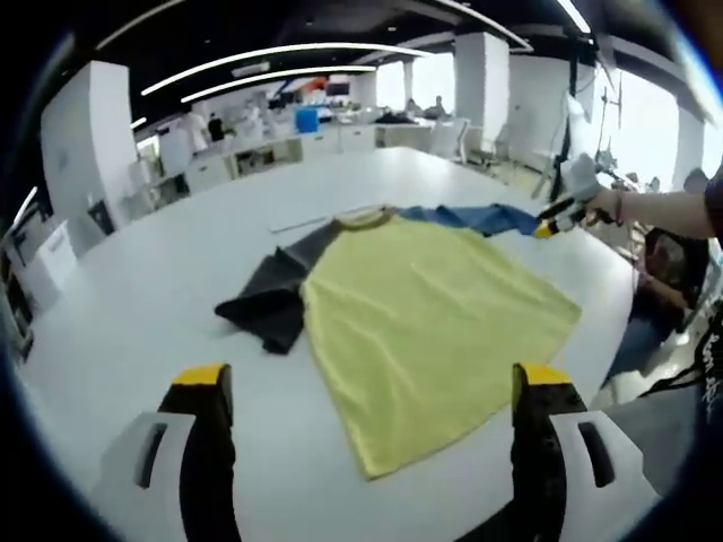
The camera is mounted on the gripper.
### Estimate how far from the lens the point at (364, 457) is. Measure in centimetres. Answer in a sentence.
Along the camera's viewing axis, the point at (364, 457) is 16 cm out.

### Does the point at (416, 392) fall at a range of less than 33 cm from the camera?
Yes

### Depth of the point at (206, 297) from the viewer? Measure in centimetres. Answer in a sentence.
The point at (206, 297) lies at roughly 33 cm from the camera.

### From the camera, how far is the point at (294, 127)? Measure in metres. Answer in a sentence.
From the lens, the point at (294, 127) is about 2.02 m away.

